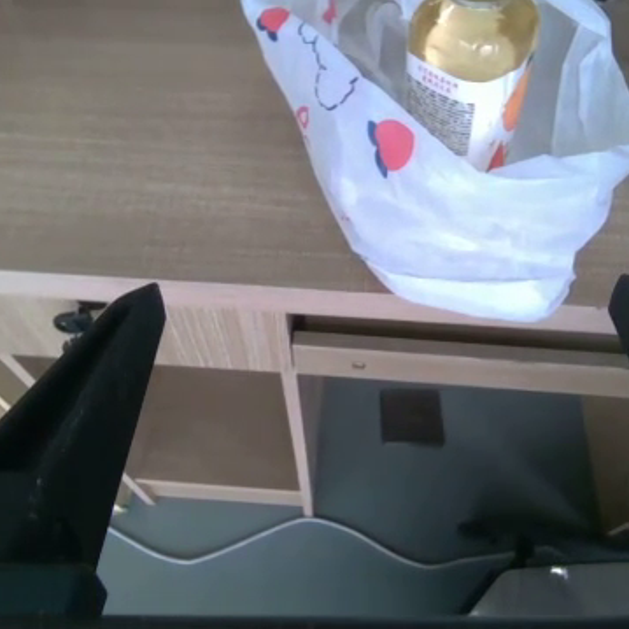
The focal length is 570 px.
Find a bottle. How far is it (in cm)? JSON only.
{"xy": [473, 34], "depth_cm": 27.8}
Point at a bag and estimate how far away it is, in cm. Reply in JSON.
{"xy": [465, 235], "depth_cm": 30.5}
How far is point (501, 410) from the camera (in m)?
1.083
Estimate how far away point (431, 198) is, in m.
0.294
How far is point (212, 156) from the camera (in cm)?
43.4
